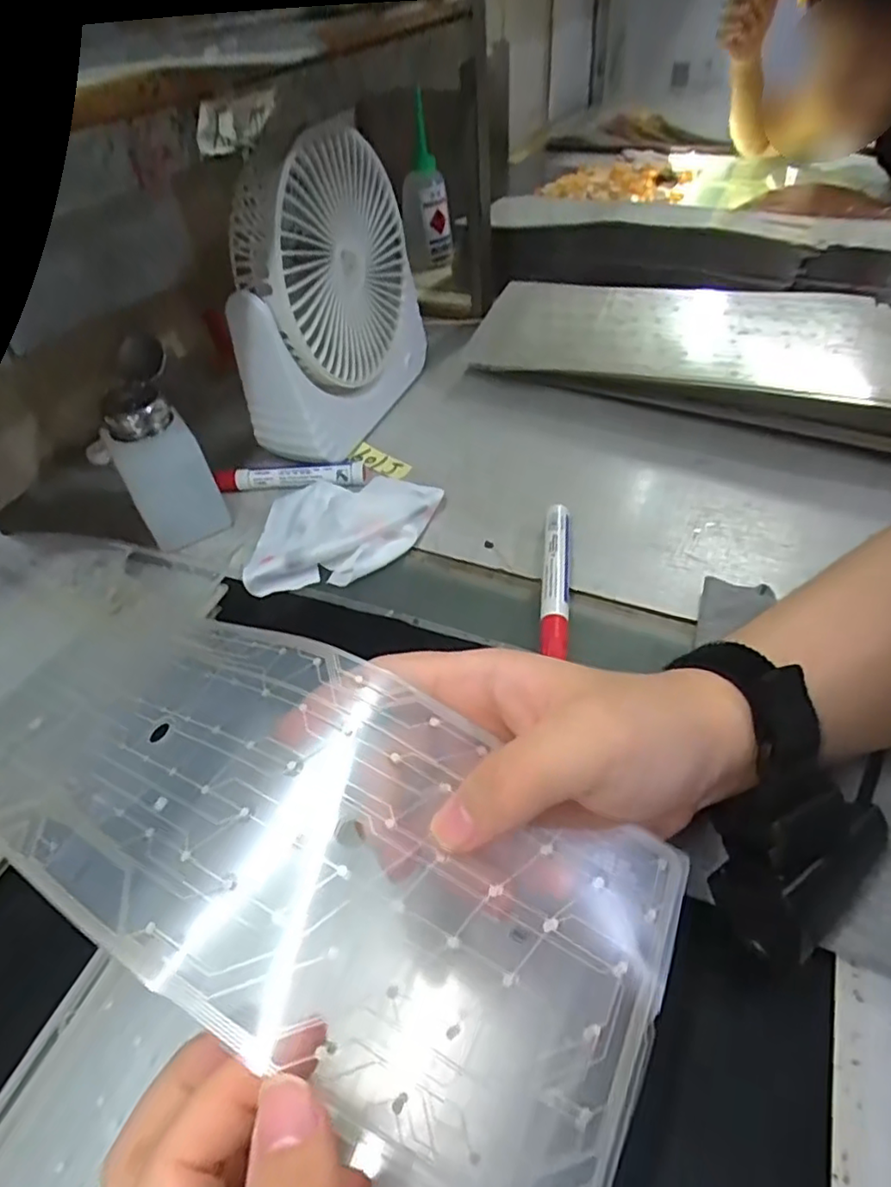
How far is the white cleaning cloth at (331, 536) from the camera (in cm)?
42.3
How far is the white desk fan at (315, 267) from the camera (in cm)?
46.9
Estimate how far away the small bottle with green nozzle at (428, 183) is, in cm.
74.0
